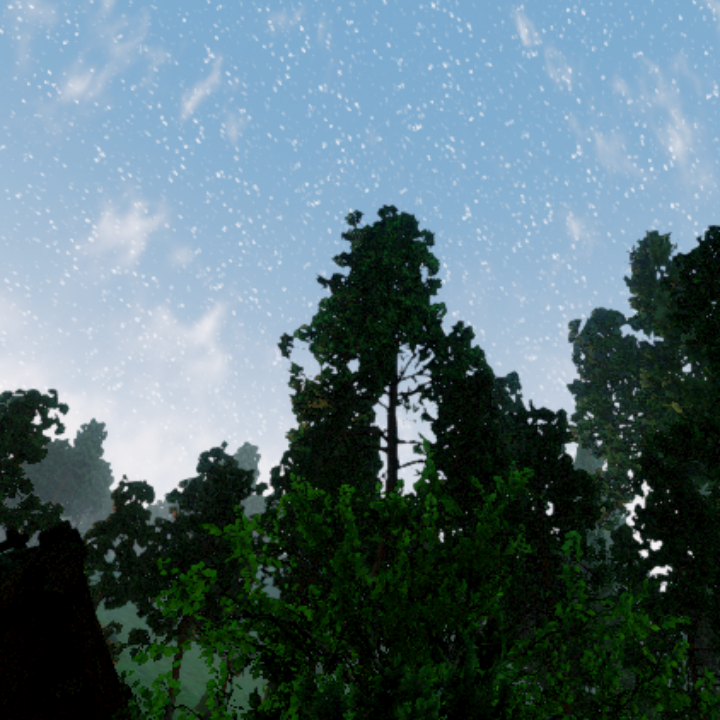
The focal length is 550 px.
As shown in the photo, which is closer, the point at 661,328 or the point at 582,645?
the point at 582,645

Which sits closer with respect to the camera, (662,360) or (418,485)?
(418,485)

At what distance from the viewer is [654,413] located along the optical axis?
65873 mm

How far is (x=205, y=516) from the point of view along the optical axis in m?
51.3

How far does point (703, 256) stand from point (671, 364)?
36152 mm

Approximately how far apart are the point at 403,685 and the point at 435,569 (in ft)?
59.4

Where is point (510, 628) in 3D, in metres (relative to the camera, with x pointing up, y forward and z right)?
(-9.10, 18.84, 5.26)

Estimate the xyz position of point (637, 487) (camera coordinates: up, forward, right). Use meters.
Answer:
(-9.37, 38.87, 20.61)

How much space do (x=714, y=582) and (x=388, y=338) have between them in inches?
1177

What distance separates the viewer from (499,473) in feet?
132

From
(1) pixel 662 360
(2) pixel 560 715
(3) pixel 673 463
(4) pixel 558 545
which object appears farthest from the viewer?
(1) pixel 662 360

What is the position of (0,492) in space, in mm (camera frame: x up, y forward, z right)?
(-11539, 54620, -31573)

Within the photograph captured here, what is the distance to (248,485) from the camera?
54.6 m

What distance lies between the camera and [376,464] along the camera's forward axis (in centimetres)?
6028

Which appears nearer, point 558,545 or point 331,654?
point 331,654

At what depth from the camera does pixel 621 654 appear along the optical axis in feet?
28.4

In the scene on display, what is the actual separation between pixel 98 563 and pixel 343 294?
3432cm

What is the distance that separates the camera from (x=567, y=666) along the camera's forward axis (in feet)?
31.7

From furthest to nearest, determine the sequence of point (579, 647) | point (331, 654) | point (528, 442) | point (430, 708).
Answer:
point (579, 647) > point (528, 442) > point (331, 654) > point (430, 708)

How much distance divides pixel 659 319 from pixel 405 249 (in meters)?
40.3

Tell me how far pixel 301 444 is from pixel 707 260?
119 ft

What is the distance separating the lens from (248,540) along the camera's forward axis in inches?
297

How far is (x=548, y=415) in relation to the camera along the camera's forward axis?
47.3 meters
